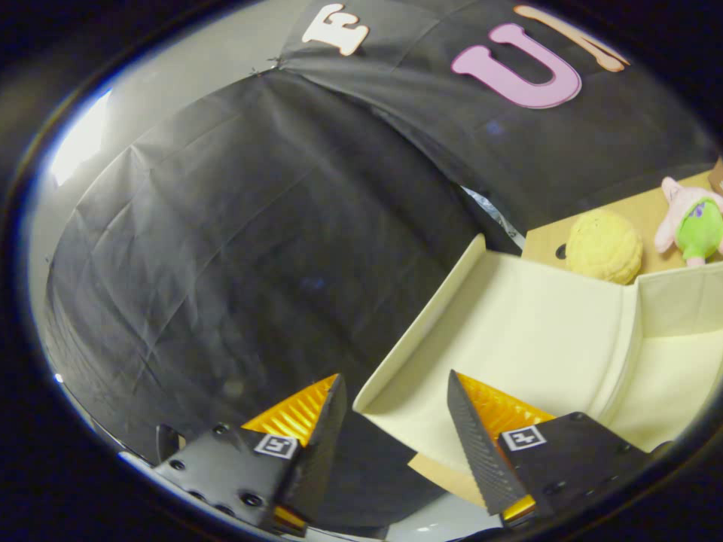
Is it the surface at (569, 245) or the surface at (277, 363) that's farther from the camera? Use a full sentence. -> Looking at the surface at (569, 245) and the surface at (277, 363), the one further back is the surface at (277, 363).
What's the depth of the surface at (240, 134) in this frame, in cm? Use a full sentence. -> The distance between the lens and the surface at (240, 134) is 56.1 centimetres.
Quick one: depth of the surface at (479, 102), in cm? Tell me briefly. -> The surface at (479, 102) sits 47.6 centimetres from the camera.
